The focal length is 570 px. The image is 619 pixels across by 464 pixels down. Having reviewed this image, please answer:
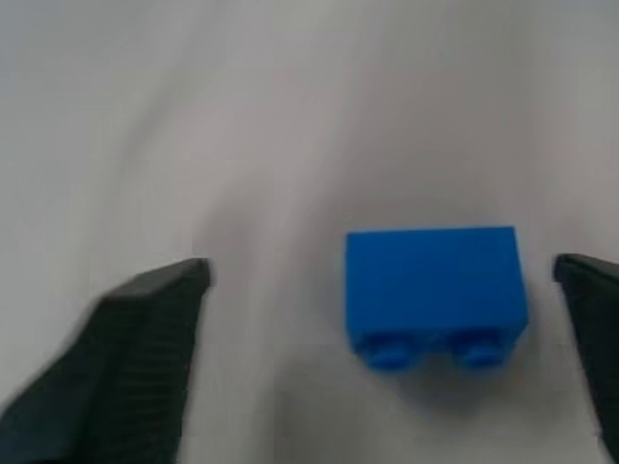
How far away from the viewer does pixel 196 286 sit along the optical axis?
3.76 inches

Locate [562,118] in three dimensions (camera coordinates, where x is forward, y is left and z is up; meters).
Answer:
(0.133, -0.061, 0.028)

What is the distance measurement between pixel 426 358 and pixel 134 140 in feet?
0.303

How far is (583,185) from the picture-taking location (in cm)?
12.3

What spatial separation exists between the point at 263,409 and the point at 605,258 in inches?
2.98

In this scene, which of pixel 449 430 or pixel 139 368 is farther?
pixel 449 430

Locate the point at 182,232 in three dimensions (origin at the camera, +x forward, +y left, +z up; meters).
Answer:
(0.135, 0.029, 0.000)

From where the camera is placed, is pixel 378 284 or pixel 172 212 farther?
pixel 172 212

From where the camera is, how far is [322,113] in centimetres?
14.6

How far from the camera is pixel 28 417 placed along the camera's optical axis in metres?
0.063

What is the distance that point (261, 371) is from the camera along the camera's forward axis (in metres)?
0.116

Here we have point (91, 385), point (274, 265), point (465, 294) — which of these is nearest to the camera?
point (91, 385)

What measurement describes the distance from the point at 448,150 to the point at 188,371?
0.080 metres

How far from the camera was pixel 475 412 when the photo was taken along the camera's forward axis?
10.5 cm

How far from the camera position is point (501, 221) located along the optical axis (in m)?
0.123

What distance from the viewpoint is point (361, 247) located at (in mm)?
102

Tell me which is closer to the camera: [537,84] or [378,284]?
[378,284]

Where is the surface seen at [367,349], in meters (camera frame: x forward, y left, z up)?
(0.099, -0.010, -0.020)

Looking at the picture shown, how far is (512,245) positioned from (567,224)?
0.101 ft

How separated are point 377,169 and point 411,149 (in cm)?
1.0

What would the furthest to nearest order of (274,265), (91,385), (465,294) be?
(274,265), (465,294), (91,385)

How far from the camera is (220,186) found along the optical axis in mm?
140

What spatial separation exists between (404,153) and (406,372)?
0.053 meters
